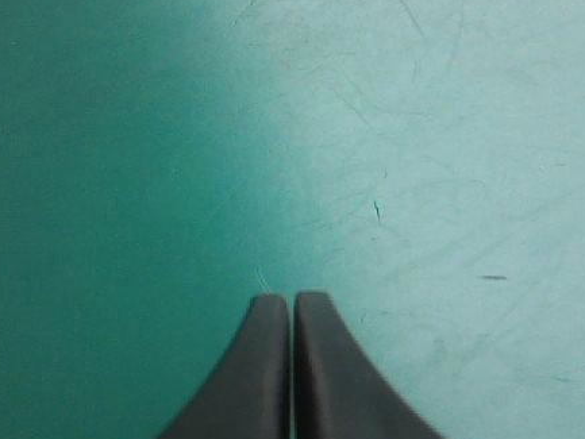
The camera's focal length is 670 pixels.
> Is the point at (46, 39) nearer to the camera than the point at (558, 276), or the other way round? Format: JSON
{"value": "point at (558, 276)"}
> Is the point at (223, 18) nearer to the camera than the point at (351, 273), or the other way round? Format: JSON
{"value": "point at (351, 273)"}
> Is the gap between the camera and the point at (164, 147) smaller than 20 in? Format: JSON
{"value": true}
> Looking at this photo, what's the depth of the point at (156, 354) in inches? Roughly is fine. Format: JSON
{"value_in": 10}
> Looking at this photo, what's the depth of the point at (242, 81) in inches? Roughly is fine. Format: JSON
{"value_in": 12}
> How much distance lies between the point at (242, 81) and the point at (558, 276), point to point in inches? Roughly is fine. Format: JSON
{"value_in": 6}
